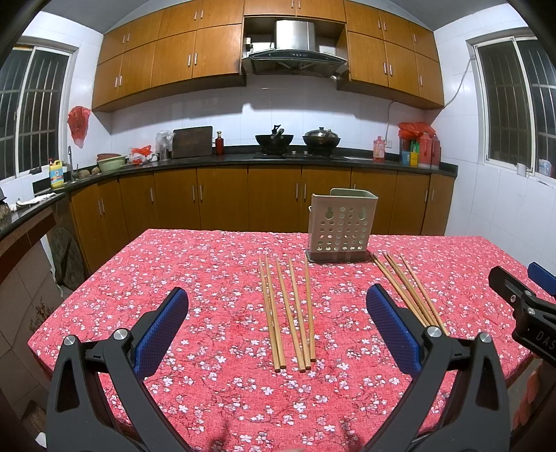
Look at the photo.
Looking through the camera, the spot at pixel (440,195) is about 1.6 metres away.
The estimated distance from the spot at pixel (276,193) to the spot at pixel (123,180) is 1.3 metres.
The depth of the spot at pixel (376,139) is 1.9 metres.
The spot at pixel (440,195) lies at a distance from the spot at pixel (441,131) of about 0.7 metres.
